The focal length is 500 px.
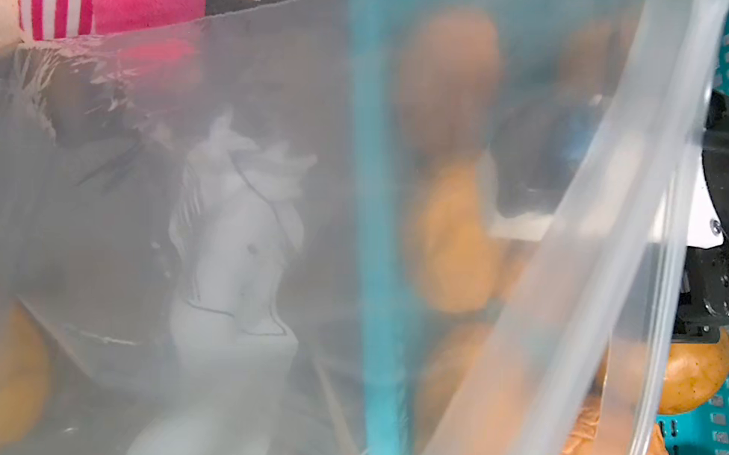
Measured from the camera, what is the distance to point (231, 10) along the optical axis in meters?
0.348

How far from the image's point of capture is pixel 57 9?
0.287 meters

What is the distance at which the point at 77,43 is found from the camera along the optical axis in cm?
30.0

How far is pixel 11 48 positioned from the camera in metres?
0.304

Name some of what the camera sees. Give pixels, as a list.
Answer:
- clear zipper bag [152,309]

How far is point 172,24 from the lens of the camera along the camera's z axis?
319mm

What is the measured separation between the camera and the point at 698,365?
0.880 ft
